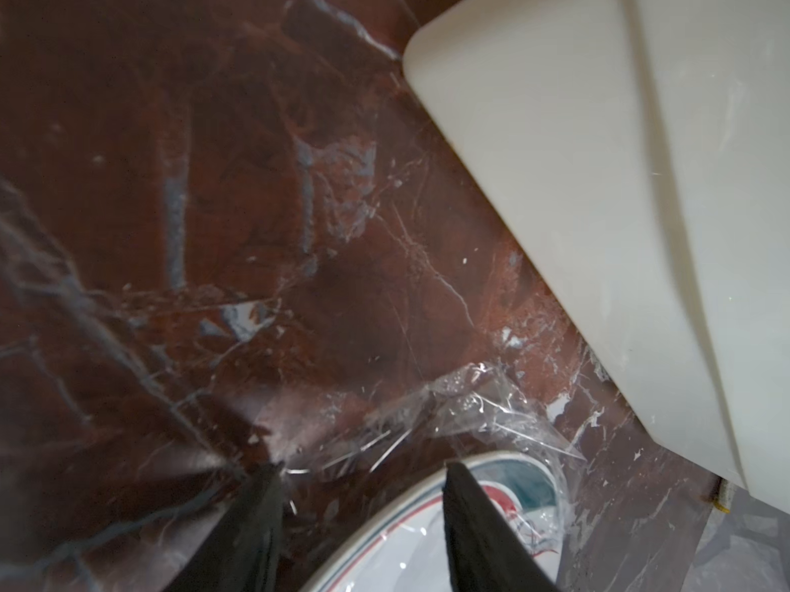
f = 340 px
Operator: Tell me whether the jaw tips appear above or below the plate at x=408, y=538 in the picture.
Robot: Above
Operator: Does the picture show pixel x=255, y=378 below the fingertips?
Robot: No
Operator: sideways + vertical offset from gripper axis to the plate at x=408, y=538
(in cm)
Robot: 1.7 cm right, 4.3 cm down
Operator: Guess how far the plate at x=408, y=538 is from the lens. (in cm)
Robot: Approximately 12.3 cm
